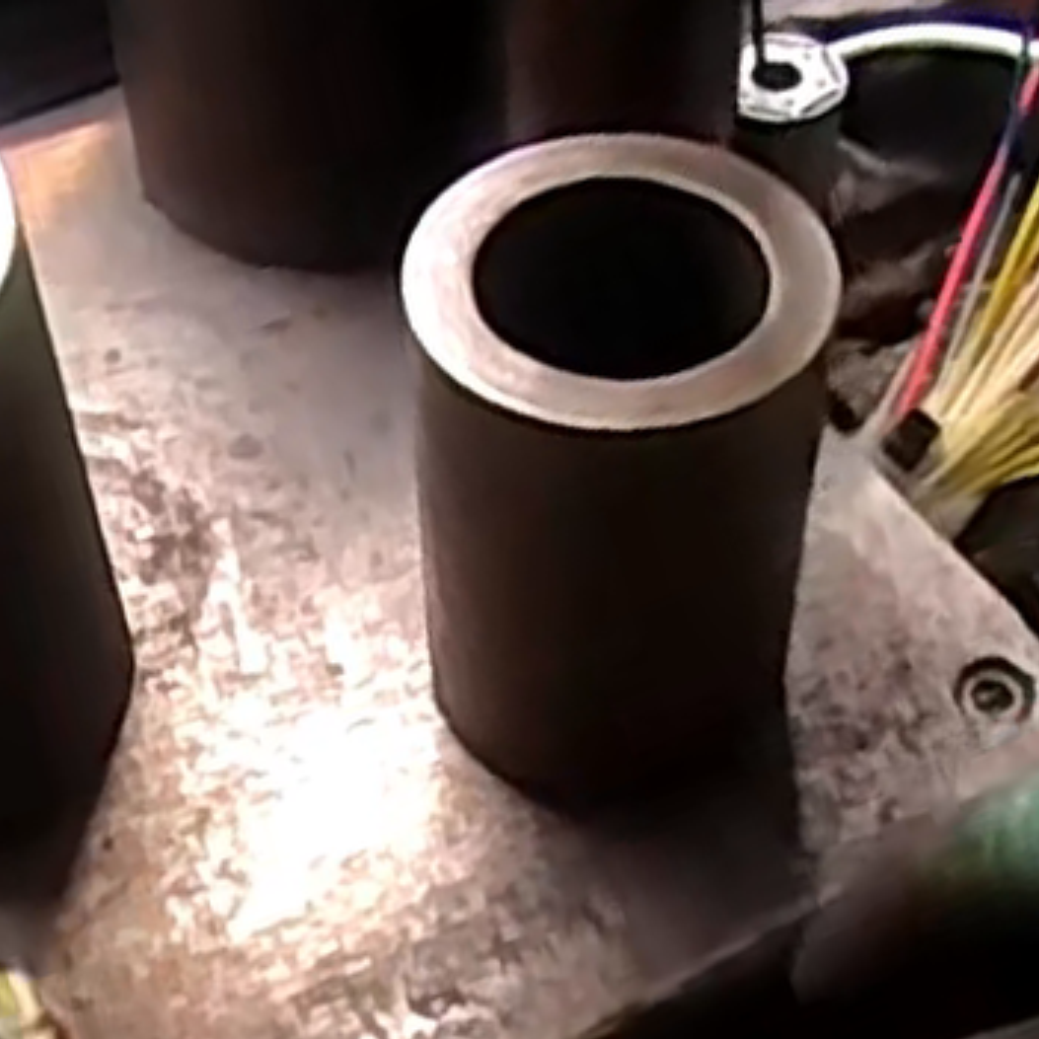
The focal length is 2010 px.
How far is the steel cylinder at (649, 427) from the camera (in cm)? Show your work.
Edges: (620, 134), (620, 795)
Real size ~ 15.1 cm
Size in pixels = 795 - 134 = 661 px
Distance from the camera = focal length * real size / size in pixels = 2010 * 15.1 / 661 = 45.9 cm
